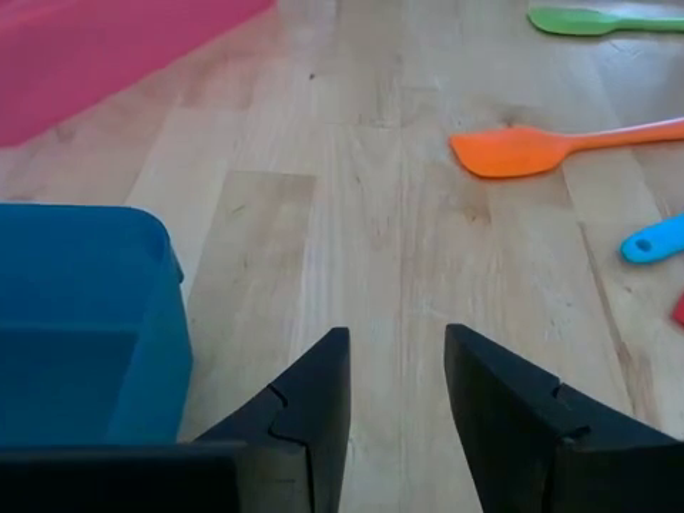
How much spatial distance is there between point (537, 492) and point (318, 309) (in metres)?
0.148

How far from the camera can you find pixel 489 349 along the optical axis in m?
0.089

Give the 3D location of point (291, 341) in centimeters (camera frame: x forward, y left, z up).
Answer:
(19.6, 2.1, -3.6)

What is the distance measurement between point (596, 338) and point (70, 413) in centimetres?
21.8

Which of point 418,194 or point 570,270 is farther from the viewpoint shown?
point 418,194

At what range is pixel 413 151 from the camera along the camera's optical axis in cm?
27.0

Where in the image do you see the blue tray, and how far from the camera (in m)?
(27,321), 0.192 m

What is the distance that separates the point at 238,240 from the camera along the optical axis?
22.8cm

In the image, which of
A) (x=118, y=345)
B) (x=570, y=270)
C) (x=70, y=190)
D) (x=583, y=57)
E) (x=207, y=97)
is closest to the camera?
(x=118, y=345)

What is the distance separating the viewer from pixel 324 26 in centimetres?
35.3

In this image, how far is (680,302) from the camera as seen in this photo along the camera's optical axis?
0.687 ft

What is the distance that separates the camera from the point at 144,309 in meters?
0.184

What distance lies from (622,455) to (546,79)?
32.9 centimetres

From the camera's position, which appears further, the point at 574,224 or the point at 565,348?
the point at 574,224

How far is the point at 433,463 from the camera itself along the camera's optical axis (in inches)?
6.63

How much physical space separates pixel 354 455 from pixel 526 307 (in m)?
0.103

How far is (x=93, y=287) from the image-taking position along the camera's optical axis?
17.4 centimetres

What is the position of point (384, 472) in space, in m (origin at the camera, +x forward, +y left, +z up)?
(0.166, -0.015, -0.079)
